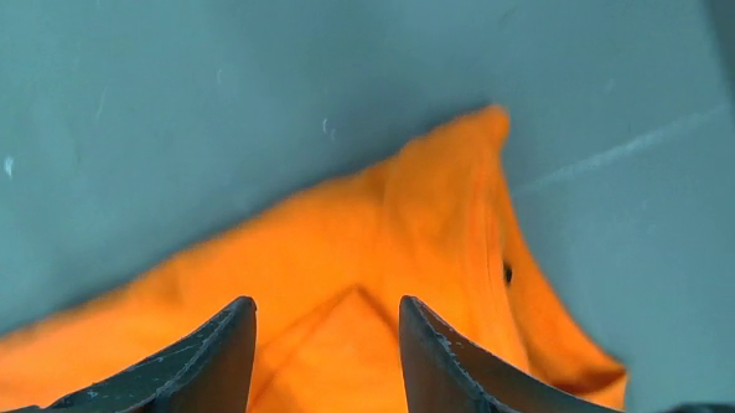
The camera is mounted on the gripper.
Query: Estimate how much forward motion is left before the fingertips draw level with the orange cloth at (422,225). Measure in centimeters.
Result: 4.1
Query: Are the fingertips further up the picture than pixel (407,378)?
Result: yes
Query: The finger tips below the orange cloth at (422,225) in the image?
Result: yes
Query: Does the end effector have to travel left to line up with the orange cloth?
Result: no
